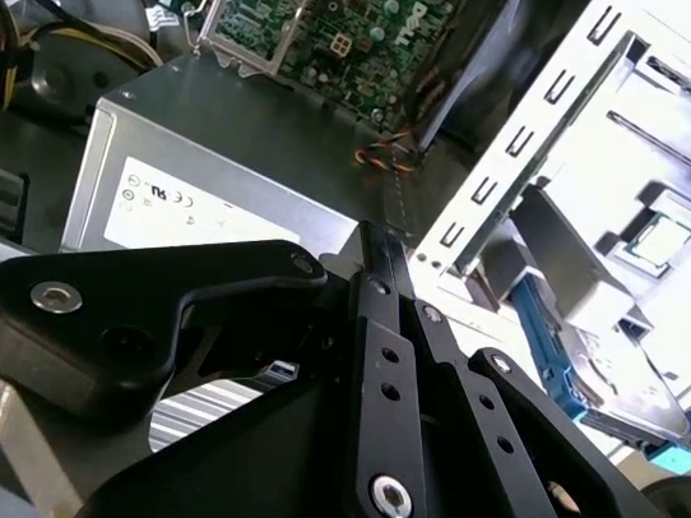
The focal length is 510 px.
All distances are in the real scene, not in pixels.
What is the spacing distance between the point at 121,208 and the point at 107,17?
0.572ft

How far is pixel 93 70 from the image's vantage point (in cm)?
33.7

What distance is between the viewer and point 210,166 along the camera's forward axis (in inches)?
8.20

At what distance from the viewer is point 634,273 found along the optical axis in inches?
15.71

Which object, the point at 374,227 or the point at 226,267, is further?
the point at 374,227

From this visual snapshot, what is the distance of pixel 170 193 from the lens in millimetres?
215

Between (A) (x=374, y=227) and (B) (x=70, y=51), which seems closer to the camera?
(A) (x=374, y=227)

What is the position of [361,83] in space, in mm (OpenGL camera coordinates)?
(10, 113, -326)

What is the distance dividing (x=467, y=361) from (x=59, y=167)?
0.301 m

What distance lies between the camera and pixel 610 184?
14.30 inches

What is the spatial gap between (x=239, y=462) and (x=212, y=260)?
0.041 meters

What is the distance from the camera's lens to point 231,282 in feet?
0.300

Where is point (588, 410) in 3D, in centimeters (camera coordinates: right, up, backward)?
(13.4, -8.4, -27.4)

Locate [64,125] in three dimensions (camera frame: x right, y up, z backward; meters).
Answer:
(-0.195, 0.092, -0.351)

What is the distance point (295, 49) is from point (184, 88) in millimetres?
99

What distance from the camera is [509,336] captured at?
1.461 feet

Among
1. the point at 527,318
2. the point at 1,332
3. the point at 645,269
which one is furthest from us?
the point at 645,269

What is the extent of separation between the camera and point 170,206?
0.218 m

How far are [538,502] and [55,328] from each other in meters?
0.070

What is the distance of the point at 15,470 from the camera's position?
0.066 meters

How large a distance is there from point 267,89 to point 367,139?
7.0 centimetres

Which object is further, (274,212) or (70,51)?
(70,51)

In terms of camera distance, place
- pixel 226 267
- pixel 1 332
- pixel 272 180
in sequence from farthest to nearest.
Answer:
pixel 272 180 → pixel 226 267 → pixel 1 332
